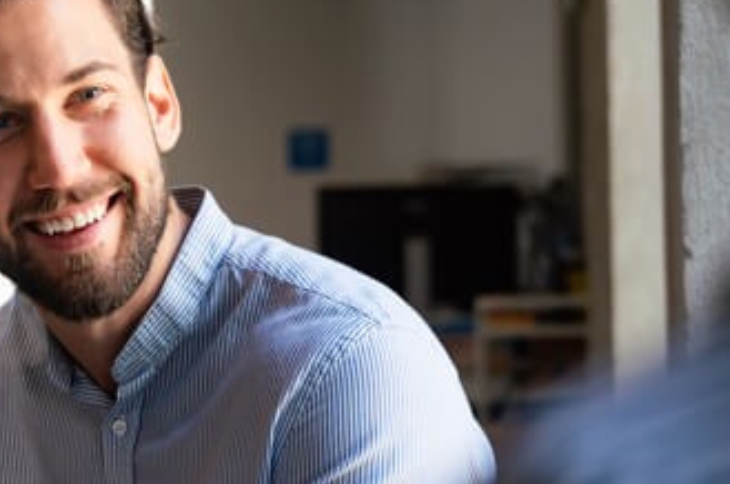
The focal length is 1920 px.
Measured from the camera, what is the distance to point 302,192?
9.64m

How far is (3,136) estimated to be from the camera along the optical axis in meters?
1.89

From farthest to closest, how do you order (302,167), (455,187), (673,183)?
1. (302,167)
2. (455,187)
3. (673,183)

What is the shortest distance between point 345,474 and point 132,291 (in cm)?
33

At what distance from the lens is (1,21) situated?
6.22 feet

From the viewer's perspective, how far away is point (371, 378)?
5.56 feet

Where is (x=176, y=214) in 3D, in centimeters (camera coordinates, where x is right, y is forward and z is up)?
(-19, 195, 3)

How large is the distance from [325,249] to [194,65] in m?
3.45

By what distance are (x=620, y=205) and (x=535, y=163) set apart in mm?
5814

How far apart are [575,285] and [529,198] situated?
0.62 meters

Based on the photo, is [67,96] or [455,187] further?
[455,187]

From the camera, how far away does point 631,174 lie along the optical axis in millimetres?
4133

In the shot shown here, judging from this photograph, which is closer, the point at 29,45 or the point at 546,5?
the point at 29,45

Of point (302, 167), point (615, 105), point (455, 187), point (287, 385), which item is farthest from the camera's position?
point (302, 167)

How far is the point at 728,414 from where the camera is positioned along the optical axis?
0.37m

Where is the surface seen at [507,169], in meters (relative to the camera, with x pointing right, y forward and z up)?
(0.56, 7.71, 0.28)

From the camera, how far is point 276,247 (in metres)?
1.91

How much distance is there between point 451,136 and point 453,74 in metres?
0.32

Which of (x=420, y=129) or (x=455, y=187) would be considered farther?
(x=420, y=129)

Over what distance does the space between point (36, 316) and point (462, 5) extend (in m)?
8.27

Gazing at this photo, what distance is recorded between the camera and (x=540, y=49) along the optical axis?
1006 centimetres

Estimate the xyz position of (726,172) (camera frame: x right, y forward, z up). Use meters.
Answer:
(0.39, 2.12, 0.08)

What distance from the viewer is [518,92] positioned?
10.00 meters
